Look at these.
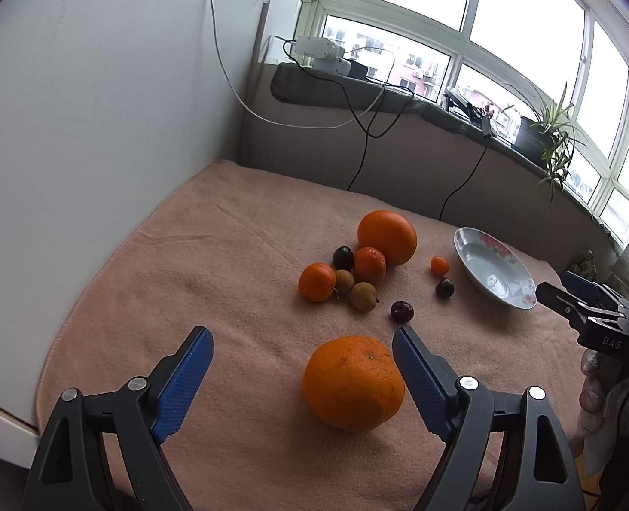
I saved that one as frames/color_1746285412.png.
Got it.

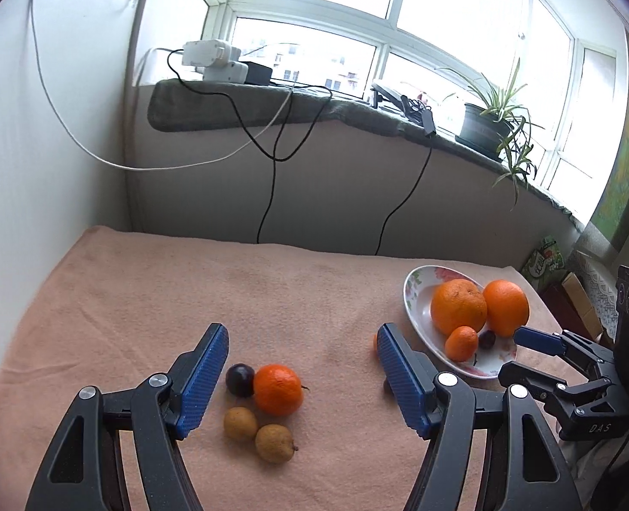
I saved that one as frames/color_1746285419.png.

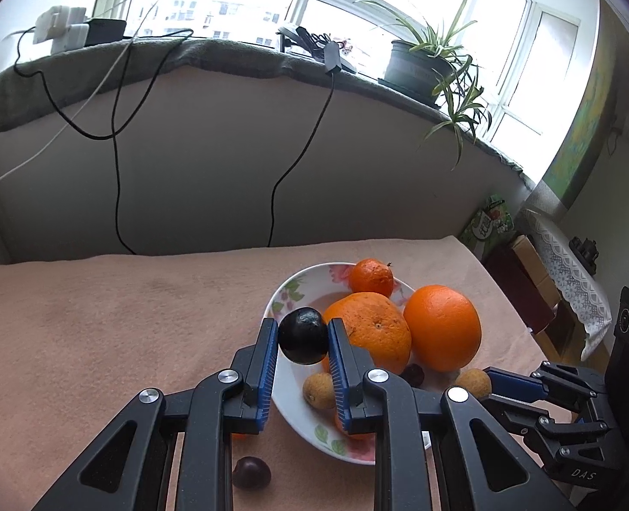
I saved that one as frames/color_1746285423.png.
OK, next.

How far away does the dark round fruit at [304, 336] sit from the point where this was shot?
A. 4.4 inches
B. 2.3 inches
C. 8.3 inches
A
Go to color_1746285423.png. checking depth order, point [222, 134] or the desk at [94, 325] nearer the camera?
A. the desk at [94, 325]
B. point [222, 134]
A
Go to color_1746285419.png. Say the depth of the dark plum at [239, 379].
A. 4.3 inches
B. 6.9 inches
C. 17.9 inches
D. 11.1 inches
B
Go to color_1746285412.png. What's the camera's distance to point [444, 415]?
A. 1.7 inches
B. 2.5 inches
B
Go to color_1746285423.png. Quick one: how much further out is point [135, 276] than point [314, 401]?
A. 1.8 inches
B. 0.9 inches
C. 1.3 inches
A
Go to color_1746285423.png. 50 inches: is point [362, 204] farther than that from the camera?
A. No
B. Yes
A
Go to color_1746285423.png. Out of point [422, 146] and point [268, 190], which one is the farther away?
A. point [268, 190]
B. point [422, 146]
B
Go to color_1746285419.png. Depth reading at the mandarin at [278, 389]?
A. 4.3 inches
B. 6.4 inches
B
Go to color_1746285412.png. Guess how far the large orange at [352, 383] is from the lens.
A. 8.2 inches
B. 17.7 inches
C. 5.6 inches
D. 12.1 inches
C
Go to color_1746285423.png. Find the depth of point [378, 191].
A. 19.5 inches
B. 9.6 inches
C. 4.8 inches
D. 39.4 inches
A
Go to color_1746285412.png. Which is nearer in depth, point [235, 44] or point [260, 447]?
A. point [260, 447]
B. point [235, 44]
A
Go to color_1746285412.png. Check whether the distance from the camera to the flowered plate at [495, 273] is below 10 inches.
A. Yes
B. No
B
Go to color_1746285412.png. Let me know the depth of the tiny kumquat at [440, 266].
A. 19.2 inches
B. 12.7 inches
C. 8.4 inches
B
